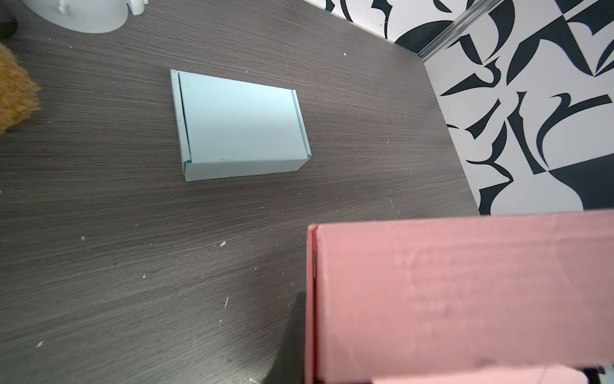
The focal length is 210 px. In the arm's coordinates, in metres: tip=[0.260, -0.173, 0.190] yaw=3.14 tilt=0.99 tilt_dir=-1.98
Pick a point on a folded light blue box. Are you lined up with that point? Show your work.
Folded light blue box: at (239, 126)
Spot straight below the gripper: (312, 307)
Error right in the picture ≈ -0.020 m
Error up in the picture ≈ 0.168 m
Picture right, in the arm's axes = (cos(yaw), sin(yaw)) = (cos(3.14), sin(3.14)) = (-1.000, 0.002)
Picture up, in the arm's axes = (-sin(yaw), cos(yaw)) = (-0.002, -1.000)
Move = error right × picture right + error up × picture up = -0.020 × (-1.000, 0.002) + 0.168 × (-0.002, -1.000) = (0.020, -0.168) m
Target = tip + move = (0.260, -0.173) + (0.020, -0.168) = (0.280, -0.341) m
Distance to move = √(0.020² + (-0.168)²) = 0.169 m
Lined up (within 0.02 m)? 0.169 ≥ 0.02, so no
